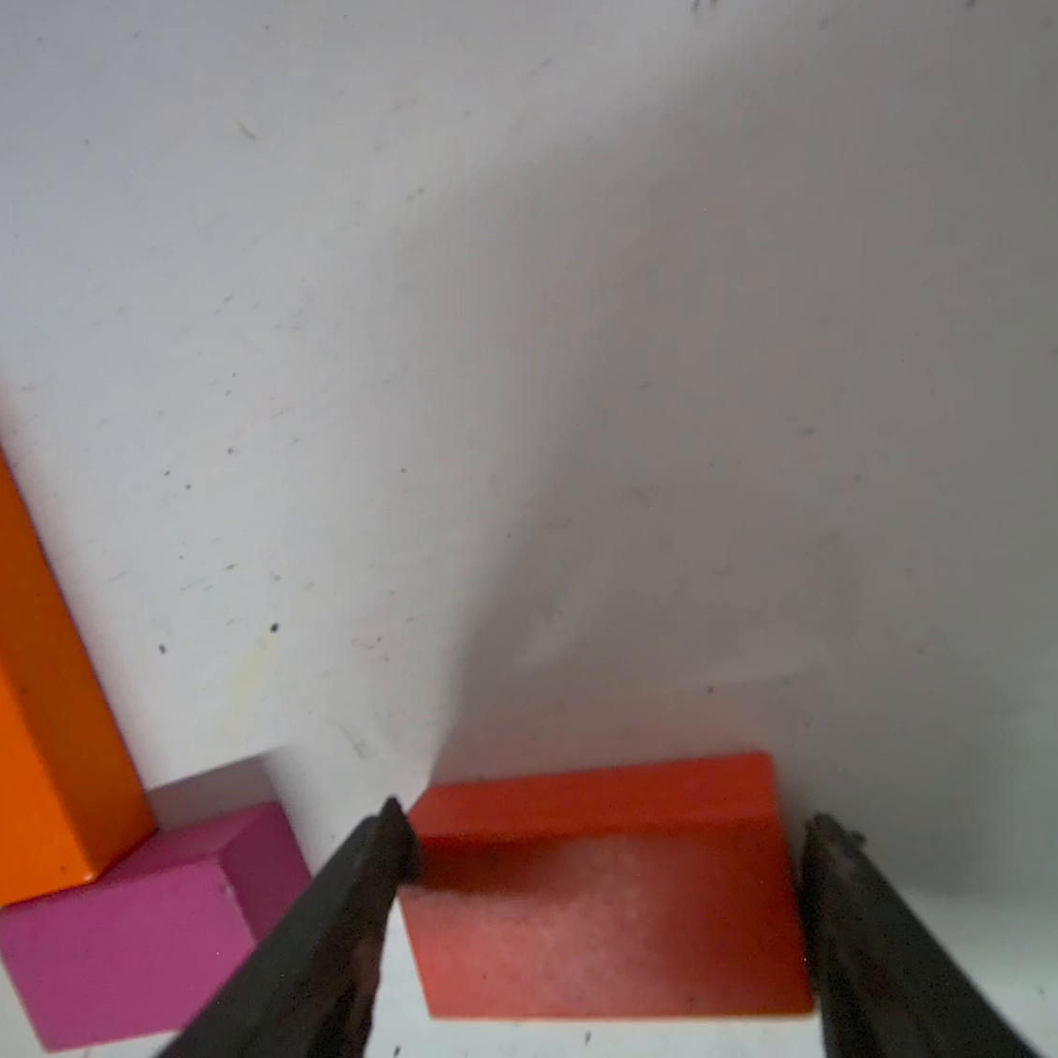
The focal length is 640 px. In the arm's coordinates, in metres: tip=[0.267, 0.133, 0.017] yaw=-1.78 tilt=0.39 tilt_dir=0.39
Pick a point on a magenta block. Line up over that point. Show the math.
Magenta block: pixel (141, 927)
Where the gripper would land: (588, 849)
Error right in the picture ≈ -0.080 m
Error up in the picture ≈ -0.024 m
Picture right, in the arm's axes = (cos(yaw), sin(yaw)) = (cos(-1.78), sin(-1.78)) = (-0.208, -0.978)
Picture up, in the arm's axes = (-sin(yaw), cos(yaw)) = (0.978, -0.208)
Move = error right * picture right + error up * picture up = -0.080 * (-0.208, -0.978) + (-0.024) * (0.978, -0.208) = (-0.007, 0.083) m
Target = tip + move = (0.267, 0.133) + (-0.007, 0.083) = (0.260, 0.216) m
Length of the move = sqrt((-0.007)^2 + 0.083^2) = 0.083 m
Lined up before moving (within 0.02 m)? 0.083 >= 0.02, so no
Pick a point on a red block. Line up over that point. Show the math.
Red block: pixel (613, 914)
Where the gripper would land: (588, 849)
Error right in the picture ≈ 0.005 m
Error up in the picture ≈ -0.005 m
Picture right, in the arm's axes = (cos(yaw), sin(yaw)) = (cos(-1.78), sin(-1.78)) = (-0.208, -0.978)
Picture up, in the arm's axes = (-sin(yaw), cos(yaw)) = (0.978, -0.208)
Move = error right * picture right + error up * picture up = 0.005 * (-0.208, -0.978) + (-0.005) * (0.978, -0.208) = (-0.006, -0.004) m
Target = tip + move = (0.267, 0.133) + (-0.006, -0.004) = (0.261, 0.129) m
Length of the move = sqrt((-0.006)^2 + (-0.004)^2) = 0.007 m
Lined up before moving (within 0.02 m)? 0.007 < 0.02, so yes
